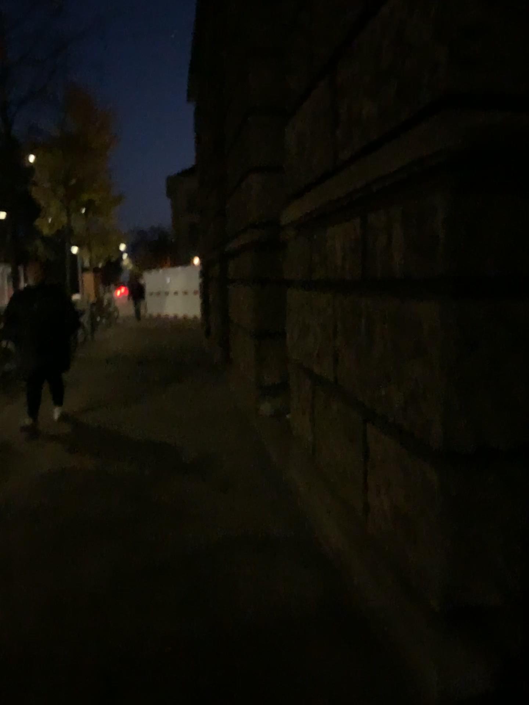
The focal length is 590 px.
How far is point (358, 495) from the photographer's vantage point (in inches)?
99.6

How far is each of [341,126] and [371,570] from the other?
1843 millimetres

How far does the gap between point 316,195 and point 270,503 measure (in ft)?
5.98

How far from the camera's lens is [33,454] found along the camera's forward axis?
186 inches

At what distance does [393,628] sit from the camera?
6.84ft

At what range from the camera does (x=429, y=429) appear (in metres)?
1.77

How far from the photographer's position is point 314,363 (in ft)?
10.6

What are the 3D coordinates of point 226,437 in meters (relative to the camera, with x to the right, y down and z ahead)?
(-0.31, 0.78, 4.93)

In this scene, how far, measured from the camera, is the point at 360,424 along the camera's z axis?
2451mm

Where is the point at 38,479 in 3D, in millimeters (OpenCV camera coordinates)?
(-1569, 939, 4125)

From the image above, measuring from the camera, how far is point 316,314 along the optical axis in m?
3.17

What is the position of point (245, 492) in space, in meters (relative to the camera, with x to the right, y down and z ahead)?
(-0.11, 0.93, 3.70)

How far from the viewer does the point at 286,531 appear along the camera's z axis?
3127 millimetres

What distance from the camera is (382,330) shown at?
7.20ft

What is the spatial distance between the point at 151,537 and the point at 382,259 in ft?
6.32
